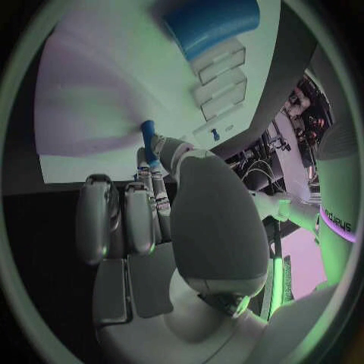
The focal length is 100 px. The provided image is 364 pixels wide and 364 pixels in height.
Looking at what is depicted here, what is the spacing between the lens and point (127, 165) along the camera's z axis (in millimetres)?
205

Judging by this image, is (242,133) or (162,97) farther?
(242,133)

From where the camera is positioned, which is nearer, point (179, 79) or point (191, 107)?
point (179, 79)

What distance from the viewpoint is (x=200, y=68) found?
79 millimetres

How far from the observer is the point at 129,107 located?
0.093 metres

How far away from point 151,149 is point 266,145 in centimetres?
73.9

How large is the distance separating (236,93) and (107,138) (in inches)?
6.99

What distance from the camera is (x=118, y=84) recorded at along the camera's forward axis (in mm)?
66

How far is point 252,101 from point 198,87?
0.139 meters

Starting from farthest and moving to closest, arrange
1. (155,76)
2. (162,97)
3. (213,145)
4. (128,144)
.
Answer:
1. (213,145)
2. (128,144)
3. (162,97)
4. (155,76)

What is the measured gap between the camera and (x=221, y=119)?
17.6 centimetres

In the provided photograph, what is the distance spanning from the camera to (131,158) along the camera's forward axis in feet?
0.609

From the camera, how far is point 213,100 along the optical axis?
0.358ft

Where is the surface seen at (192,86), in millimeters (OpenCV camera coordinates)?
(15, -90, 101)

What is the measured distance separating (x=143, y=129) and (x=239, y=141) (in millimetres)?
417

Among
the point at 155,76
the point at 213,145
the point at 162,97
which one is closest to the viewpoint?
the point at 155,76

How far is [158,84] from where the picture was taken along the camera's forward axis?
0.085 m

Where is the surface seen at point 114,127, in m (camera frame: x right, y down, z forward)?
(-0.081, -0.054, 0.105)

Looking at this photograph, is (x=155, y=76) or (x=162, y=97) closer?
(x=155, y=76)

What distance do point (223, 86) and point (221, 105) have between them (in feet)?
0.094

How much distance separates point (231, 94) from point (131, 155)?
184 millimetres

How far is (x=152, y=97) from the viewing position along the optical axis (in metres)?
0.096

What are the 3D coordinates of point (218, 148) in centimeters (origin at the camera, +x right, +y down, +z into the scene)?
(14.5, -9.9, 36.0)
